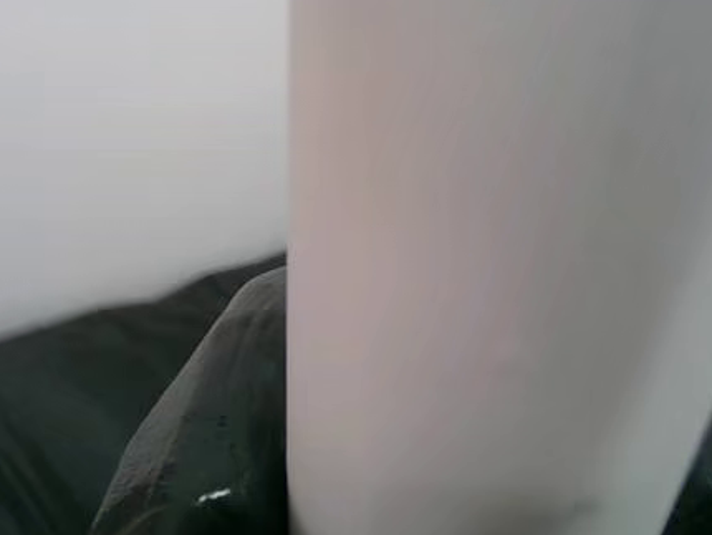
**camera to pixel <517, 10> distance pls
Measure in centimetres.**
Somewhere near 4.5 centimetres.

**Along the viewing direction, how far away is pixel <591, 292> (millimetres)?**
53 millimetres.

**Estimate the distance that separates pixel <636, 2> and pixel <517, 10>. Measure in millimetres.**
About 8 millimetres apart.

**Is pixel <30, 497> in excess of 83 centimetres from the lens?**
no

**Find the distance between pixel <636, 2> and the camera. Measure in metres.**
0.043 metres.

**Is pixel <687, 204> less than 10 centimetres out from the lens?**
yes

